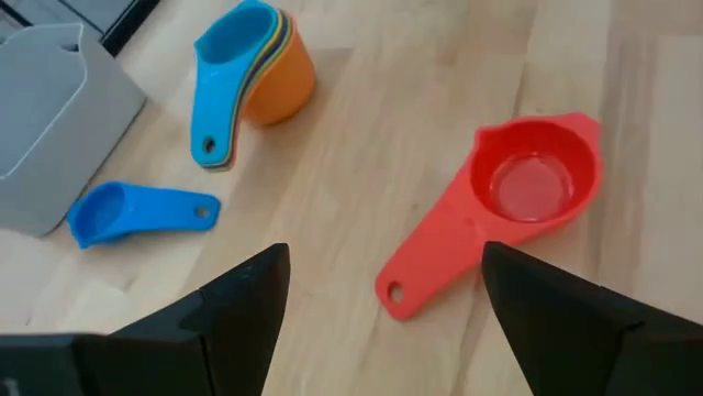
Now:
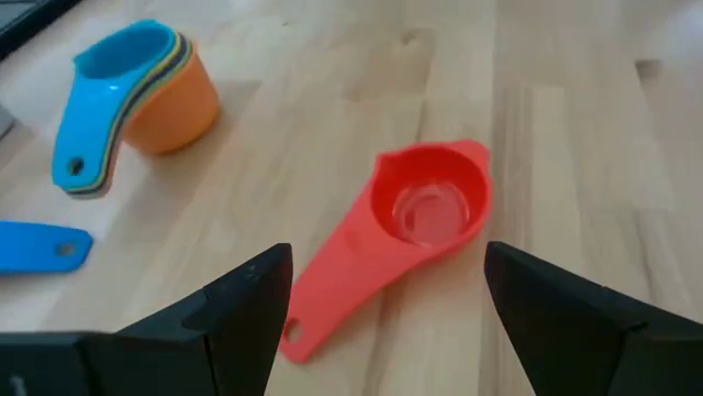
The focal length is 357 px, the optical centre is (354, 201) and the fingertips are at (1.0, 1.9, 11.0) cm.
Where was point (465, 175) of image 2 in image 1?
[570, 149]
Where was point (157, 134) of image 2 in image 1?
[266, 108]
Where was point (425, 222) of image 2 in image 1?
[526, 196]
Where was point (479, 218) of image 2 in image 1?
[582, 197]
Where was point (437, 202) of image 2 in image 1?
[540, 176]
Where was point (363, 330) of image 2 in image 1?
[459, 294]
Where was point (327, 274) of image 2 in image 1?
[428, 245]
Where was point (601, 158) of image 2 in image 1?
out of view
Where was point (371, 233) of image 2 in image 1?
[470, 208]
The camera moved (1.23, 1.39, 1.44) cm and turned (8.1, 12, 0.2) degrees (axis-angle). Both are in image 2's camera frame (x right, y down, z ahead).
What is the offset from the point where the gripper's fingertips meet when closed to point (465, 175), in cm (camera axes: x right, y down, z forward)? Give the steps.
Match in image 1: (570, 149)
Lens distortion: small
Corrected for the turn = (570, 149) rotated by (-8.1, -12, -0.2) degrees = (476, 202)
Disparity in y = 202 - 175 = 27 px
Pixels from centre = 202 - 201 = 1 px
Depth = (focal length · move down - pixels from centre · move ahead) / disparity = (357 · 1.39 - 1 · 1.44) / 27 = (496.23 - 1.44) / 27 = 494.79 / 27 = 18.3 cm
Right of the camera = (x - centre x) · depth / focal length = (465 - 354) · 18.3 / 357 = 5.7 cm
Down from the camera = (y - centre y) · depth / focal length = (175 - 201) · 18.3 / 357 = -1.3 cm
From the fingertips = (right, down, depth) - fingertips = (5.7, -1.3, 18.3) - (1.0, 1.9, 11.0) = (4.7, -3.2, 7.3) cm
Between the fingers? no
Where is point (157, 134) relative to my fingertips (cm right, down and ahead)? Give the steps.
Match in image 1: (266, 108)
Lens distortion: small, but the shift is too small to rely on once the turn is undone
Estimated depth ≈ 24.2 cm
Right of the camera ≈ -13.5 cm
Down from the camera ≈ -4.6 cm
From the fingertips = (right, down, depth) - fingertips = (-13.5, -4.6, 24.2) - (1.0, 1.9, 11.0) = (-14.5, -6.5, 13.2) cm
Between the fingers? no
